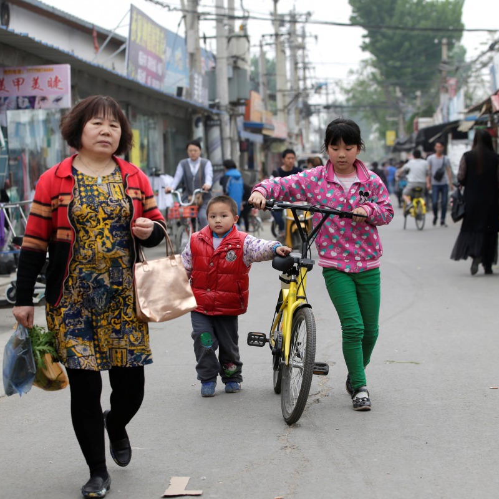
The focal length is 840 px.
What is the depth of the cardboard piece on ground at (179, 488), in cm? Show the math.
Edge pixels: (162, 495), (202, 493)
Actual size ≈ 18.8 cm
Size in pixels = √((202 − 162)² + (495 − 493)²) = 40 px
Depth = focal length × actual size / size in pixels = 840 × 18.8 / 40 = 394.8 cm
